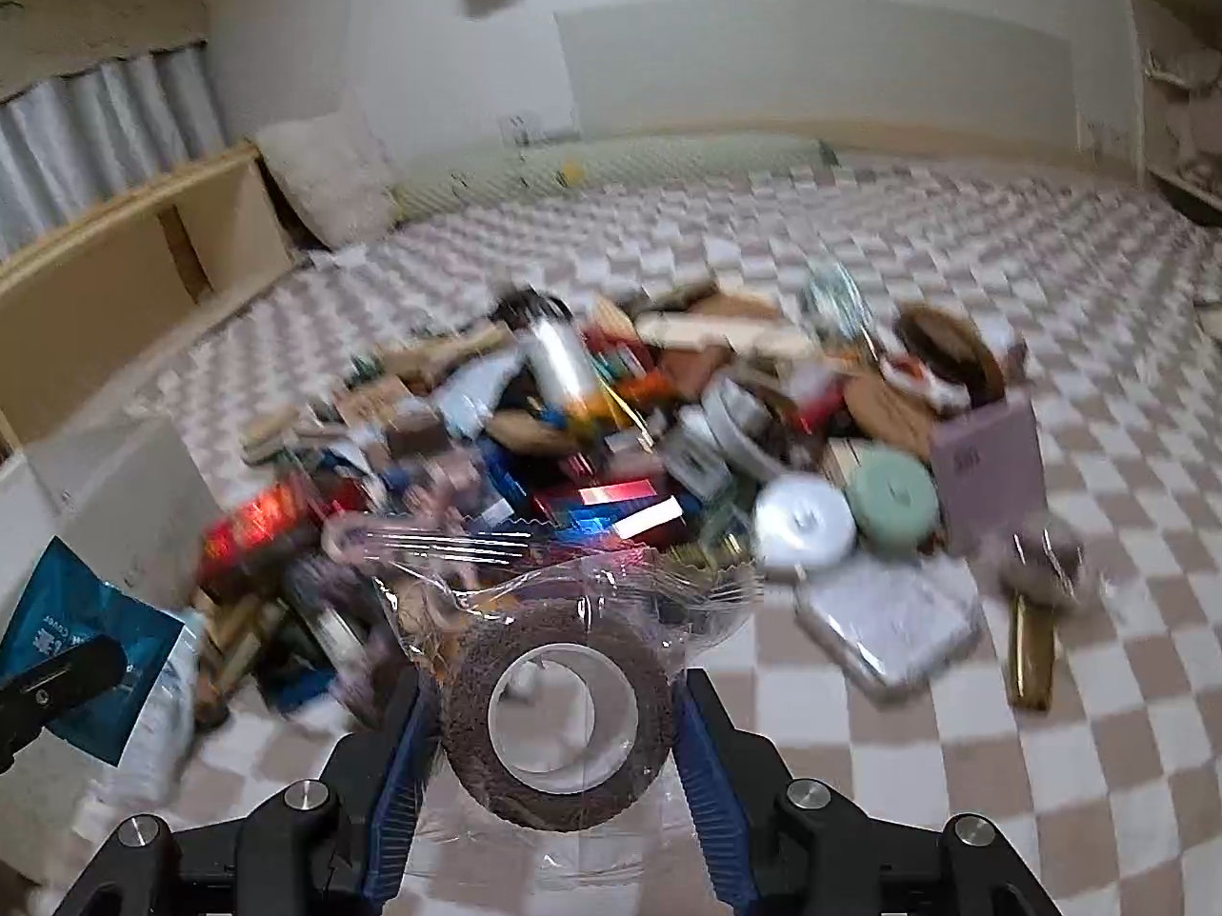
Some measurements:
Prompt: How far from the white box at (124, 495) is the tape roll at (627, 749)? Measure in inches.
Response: 13.9 inches.

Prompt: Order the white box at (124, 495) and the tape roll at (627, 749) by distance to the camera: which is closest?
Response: The tape roll.

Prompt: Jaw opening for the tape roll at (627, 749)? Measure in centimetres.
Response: 4.4 centimetres.

